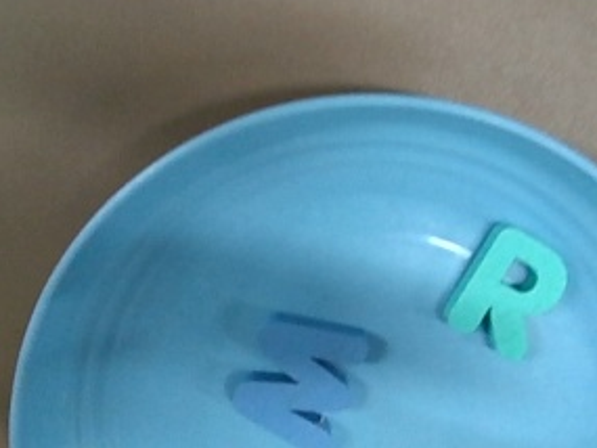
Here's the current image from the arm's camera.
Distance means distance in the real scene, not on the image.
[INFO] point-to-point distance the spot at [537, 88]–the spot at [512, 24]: 2.0 centimetres
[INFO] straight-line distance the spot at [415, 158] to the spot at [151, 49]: 8.0 centimetres
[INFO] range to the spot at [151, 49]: 22.9 centimetres
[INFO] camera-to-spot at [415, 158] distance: 22.0 centimetres
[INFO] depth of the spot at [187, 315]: 23.8 centimetres
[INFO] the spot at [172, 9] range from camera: 22.6 centimetres
